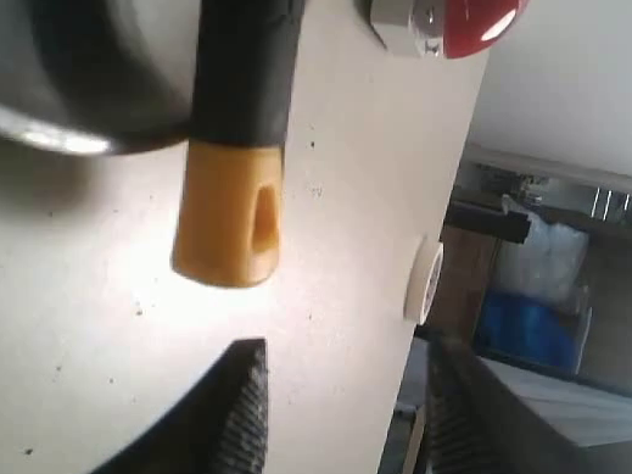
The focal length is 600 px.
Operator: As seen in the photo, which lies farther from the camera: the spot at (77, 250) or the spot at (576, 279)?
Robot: The spot at (576, 279)
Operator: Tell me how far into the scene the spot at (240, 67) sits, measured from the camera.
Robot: 0.120 m
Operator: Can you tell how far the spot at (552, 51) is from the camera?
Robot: 0.888 m
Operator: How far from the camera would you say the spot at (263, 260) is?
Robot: 0.134 m
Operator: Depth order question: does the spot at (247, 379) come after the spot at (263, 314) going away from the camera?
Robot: No
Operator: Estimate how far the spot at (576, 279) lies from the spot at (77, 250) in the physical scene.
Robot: 3.962 m
